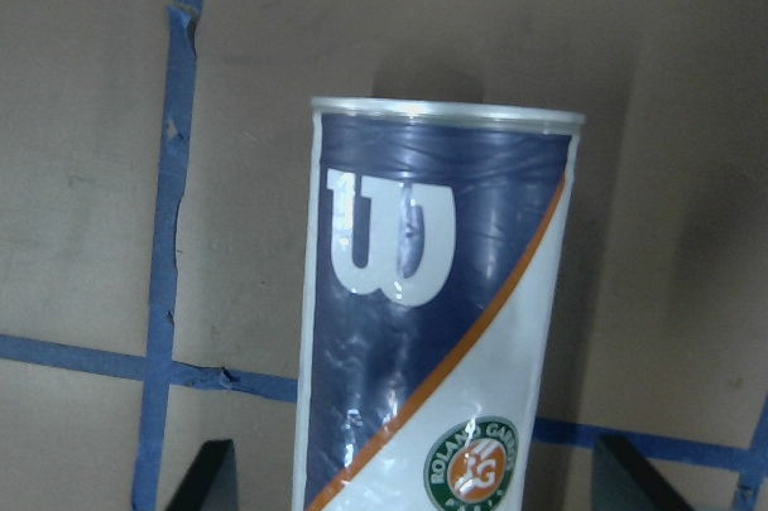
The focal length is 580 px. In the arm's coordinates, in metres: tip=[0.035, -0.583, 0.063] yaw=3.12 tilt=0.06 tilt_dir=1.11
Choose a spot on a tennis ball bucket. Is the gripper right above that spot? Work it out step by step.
Tennis ball bucket: at (435, 341)
Going straight down, the gripper lands at: (410, 454)
Gap right in the picture: about 0.006 m
Gap up in the picture: about 0.034 m
Picture right, in the arm's axes = (cos(yaw), sin(yaw)) = (cos(3.12), sin(3.12)) = (-1.000, 0.022)
Picture up, in the arm's axes = (-sin(yaw), cos(yaw)) = (-0.022, -1.000)
Move = gap right * picture right + gap up * picture up = 0.006 * (-1.000, 0.022) + 0.034 * (-0.022, -1.000) = (-0.007, -0.034) m
Target = tip + move = (0.035, -0.583) + (-0.007, -0.034) = (0.028, -0.617) m
Length of the move = sqrt((-0.007)^2 + (-0.034)^2) = 0.035 m
Lined up (within 0.02 m)? 0.035 >= 0.02, so no
